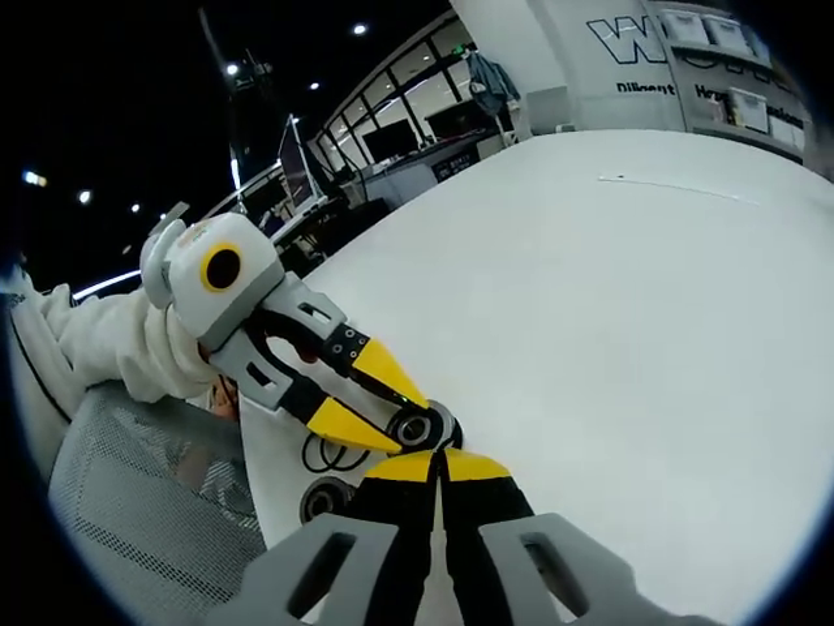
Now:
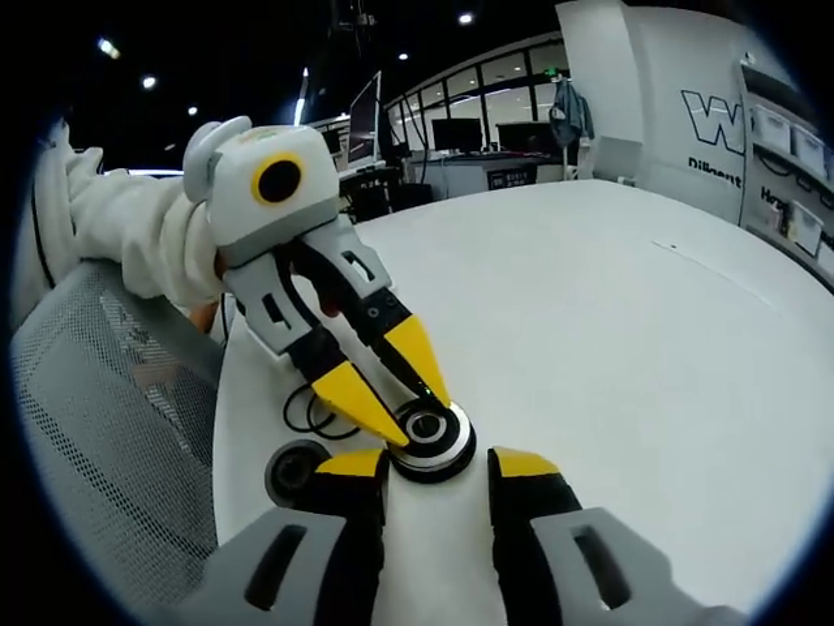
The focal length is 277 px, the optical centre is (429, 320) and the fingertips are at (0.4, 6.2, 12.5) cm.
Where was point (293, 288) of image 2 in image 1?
[269, 351]
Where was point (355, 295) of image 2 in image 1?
[319, 339]
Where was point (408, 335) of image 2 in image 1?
[372, 358]
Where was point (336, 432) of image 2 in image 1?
[349, 462]
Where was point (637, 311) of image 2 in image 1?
[596, 254]
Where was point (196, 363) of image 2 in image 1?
[217, 442]
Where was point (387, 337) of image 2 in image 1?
[355, 365]
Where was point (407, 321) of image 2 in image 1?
[367, 346]
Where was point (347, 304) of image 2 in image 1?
[316, 349]
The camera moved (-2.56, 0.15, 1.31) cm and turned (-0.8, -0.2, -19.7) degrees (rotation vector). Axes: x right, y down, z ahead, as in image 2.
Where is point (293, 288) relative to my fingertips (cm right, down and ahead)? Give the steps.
Same point in image 1: (269, 351)
Lens distortion: too large to triangulate
Depth by eye ≈ 13.6 cm
Right of the camera ≈ -7.3 cm
Down from the camera ≈ -1.7 cm
Offset = (right, down, depth) − fingertips = (-7.3, -1.7, 13.6) − (0.4, 6.2, 12.5) = (-7.7, -7.9, 1.1) cm
Would closing now pinch that exact spot? no
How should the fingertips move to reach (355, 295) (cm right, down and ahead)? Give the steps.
Same point in image 1: (319, 339)
Lens distortion: too large to triangulate
Depth by eye ≈ 14.1 cm
Right of the camera = (x − centre x) × depth / focal length = (355 − 429) × 14.1 / 277 = -3.8 cm
Down from the camera = (y − centre y) × depth / focal length = (295 − 320) × 14.1 / 277 = -1.3 cm
Offset = (right, down, depth) − fingertips = (-3.8, -1.3, 14.1) − (0.4, 6.2, 12.5) = (-4.2, -7.5, 1.6) cm
Would closing now pinch that exact spot? no
